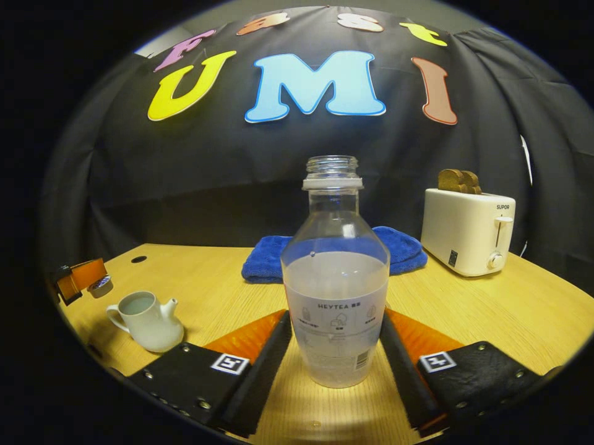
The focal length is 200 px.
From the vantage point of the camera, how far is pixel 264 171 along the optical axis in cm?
45.5

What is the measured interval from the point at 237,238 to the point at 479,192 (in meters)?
0.576

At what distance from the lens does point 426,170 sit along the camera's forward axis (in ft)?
1.374

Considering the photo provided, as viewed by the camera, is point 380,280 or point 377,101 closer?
point 380,280

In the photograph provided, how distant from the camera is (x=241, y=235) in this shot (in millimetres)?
507

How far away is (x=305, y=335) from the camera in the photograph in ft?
0.328

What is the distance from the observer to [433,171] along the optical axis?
1.370 ft

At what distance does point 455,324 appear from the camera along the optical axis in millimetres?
147

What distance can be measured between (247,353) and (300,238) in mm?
79

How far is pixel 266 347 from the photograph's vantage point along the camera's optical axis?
0.089m

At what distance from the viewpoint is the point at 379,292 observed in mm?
91

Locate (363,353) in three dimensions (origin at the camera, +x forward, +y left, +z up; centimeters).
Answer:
(9.7, -3.9, -9.8)

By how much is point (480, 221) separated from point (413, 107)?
40.3 cm

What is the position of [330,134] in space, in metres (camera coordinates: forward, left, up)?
(0.418, -0.069, 0.236)

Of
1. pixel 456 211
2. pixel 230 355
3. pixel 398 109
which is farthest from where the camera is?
pixel 398 109

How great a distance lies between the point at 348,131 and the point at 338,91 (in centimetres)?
13.5

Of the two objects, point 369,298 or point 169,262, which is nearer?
point 369,298
